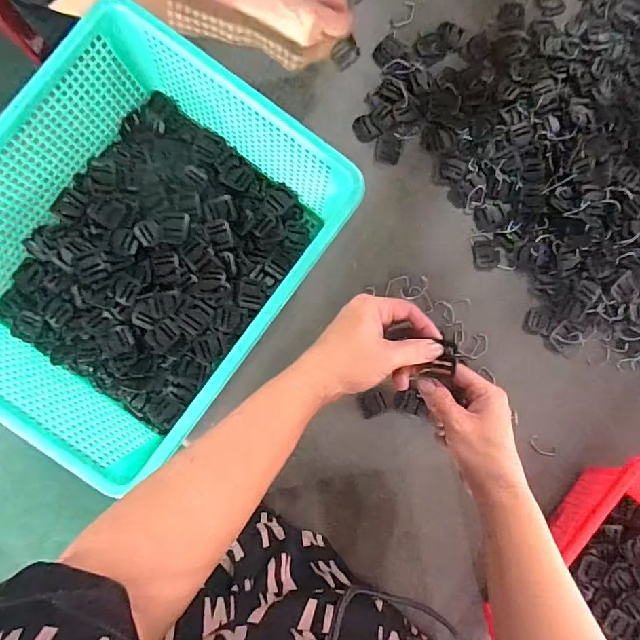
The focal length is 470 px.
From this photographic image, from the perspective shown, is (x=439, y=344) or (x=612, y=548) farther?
(x=612, y=548)

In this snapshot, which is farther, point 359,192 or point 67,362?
point 67,362

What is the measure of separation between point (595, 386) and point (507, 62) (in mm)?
417

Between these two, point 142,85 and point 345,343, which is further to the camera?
point 142,85

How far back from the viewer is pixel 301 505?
0.55m

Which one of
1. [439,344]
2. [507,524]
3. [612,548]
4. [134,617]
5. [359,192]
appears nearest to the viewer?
[134,617]

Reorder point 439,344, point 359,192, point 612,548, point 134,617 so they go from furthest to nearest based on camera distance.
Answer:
point 612,548 > point 359,192 > point 439,344 > point 134,617

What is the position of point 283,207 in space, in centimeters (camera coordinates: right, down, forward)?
(-4.0, -13.0, 56.6)

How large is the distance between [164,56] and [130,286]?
0.24 m

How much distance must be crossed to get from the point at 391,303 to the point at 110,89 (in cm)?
39.2

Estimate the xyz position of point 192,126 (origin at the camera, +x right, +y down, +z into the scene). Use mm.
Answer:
(-145, -222, 575)

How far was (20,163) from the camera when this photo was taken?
500mm

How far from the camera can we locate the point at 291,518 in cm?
54.3

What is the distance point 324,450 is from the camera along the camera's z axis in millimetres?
557

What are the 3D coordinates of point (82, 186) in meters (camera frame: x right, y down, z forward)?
(-0.260, -0.146, 0.556)

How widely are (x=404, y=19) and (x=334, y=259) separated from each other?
320mm

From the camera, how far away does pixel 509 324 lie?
0.57 m

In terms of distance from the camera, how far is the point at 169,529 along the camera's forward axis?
29.2 cm

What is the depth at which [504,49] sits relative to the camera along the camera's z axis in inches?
23.24

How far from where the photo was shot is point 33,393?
1.600 ft

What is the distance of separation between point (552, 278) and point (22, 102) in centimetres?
58.5

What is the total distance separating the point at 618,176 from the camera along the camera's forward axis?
55.8 centimetres

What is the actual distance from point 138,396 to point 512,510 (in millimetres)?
411
